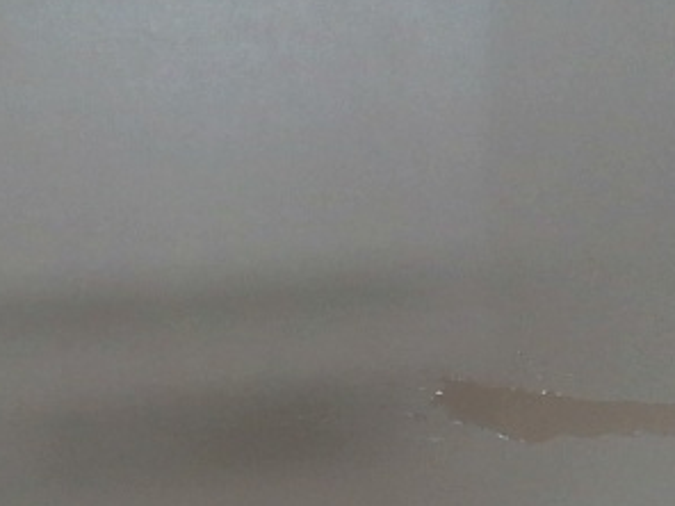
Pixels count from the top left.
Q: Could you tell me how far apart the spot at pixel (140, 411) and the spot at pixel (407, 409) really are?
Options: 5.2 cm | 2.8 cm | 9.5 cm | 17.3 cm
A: 17.3 cm
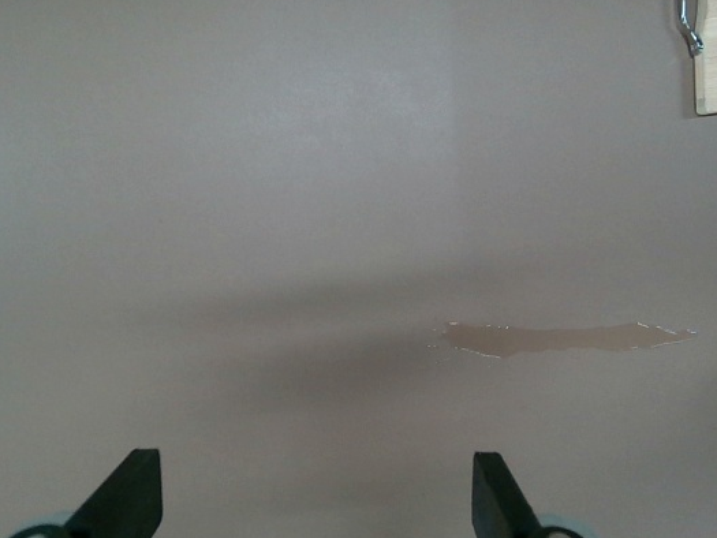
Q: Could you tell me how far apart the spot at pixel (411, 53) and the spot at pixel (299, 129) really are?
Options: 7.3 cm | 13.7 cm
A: 13.7 cm
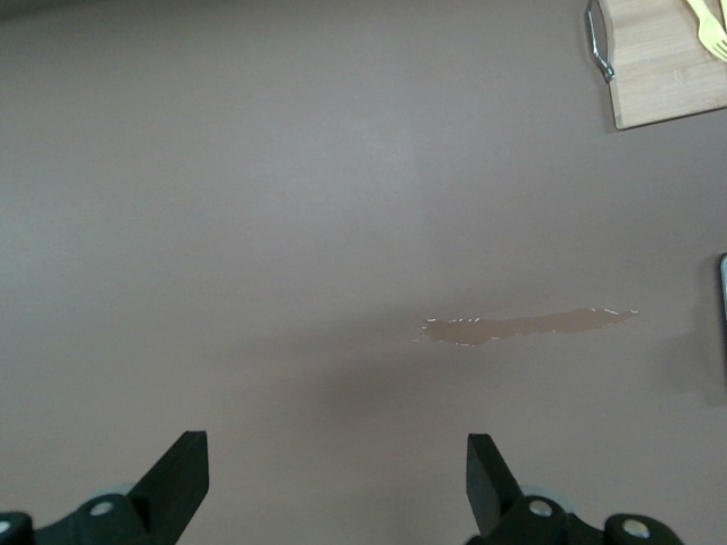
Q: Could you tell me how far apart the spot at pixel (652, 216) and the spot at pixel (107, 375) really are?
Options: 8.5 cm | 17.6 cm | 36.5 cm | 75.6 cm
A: 75.6 cm
